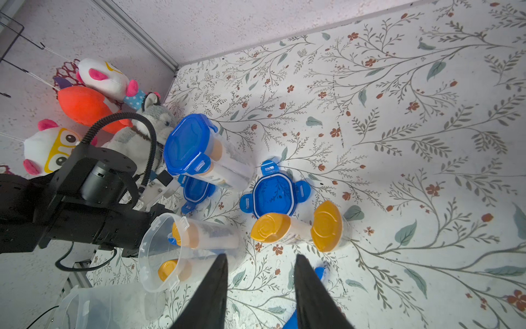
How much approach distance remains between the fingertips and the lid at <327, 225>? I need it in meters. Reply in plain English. Counting only the direction the gripper points, the lid at <327, 225> is ahead of the jaw tips by 0.058 m.
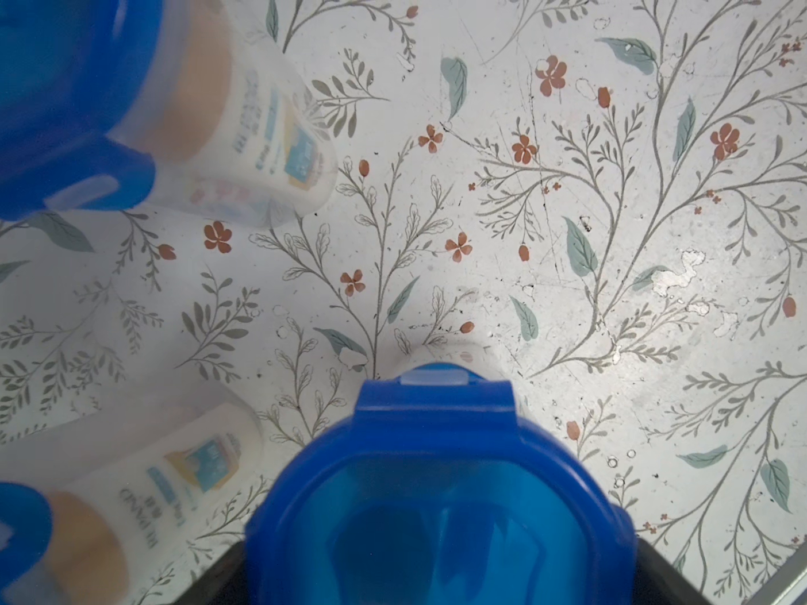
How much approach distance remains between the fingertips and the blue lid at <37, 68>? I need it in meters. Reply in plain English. Counting only the direction the gripper points, the blue lid at <37, 68> is ahead of the jaw tips by 0.023 m.
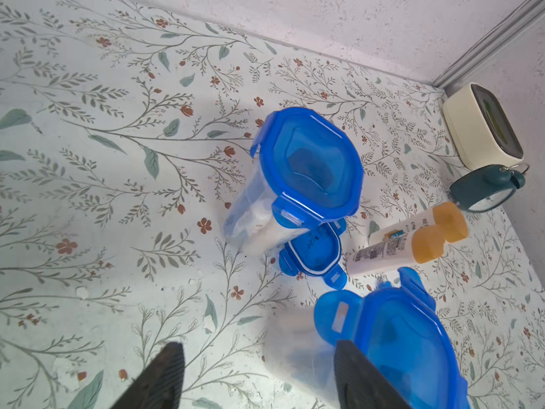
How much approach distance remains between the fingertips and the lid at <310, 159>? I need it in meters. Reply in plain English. Counting only the direction the gripper points, the lid at <310, 159> is ahead of the jaw tips by 0.127 m.
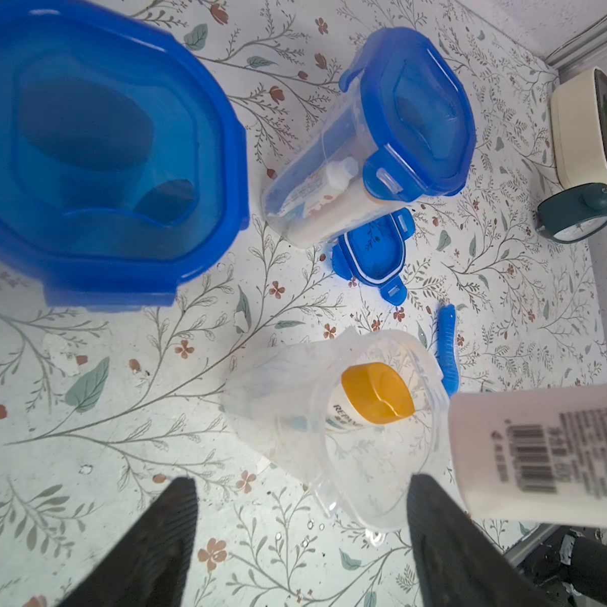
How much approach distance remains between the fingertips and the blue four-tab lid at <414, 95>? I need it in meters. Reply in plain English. Counting only the direction the gripper points, the blue four-tab lid at <414, 95> is ahead of the jaw tips by 0.150 m.
